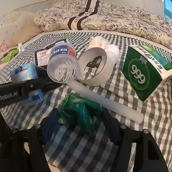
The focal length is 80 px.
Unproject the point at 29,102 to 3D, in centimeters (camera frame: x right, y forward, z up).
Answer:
(-10.2, 12.6, -3.0)

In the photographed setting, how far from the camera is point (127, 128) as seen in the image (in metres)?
0.071

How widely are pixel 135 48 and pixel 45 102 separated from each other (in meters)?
0.206

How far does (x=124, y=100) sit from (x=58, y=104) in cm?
12.5

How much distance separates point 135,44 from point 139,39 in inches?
4.66

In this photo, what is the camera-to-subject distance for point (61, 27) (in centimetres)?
58.1

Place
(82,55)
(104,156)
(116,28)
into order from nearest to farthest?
(104,156), (82,55), (116,28)

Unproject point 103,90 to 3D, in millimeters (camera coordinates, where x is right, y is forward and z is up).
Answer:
(35, 168, -10)

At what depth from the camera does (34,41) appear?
18.11 inches

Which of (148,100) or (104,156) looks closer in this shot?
(104,156)

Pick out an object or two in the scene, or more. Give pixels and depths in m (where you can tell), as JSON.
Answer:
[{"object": "green box", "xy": [147, 73], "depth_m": 0.110}, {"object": "tape ring", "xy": [95, 67]}, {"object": "toothpick jar", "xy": [63, 64], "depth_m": 0.138}, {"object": "crumpled green bag", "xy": [80, 109], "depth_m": 0.102}]

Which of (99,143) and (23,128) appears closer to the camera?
(99,143)

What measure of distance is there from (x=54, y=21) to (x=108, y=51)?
2.405ft

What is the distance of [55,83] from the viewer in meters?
0.168

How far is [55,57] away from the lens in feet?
0.429

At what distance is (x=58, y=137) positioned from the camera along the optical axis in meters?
0.103

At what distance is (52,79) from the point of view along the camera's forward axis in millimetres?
152

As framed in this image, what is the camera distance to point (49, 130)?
0.072m
